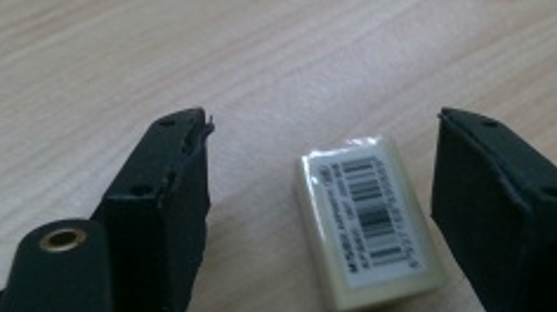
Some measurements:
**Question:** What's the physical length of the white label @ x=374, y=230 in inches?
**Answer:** 1.1

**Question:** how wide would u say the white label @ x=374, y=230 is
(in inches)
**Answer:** 0.6

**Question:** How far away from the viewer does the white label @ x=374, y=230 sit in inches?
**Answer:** 4.1

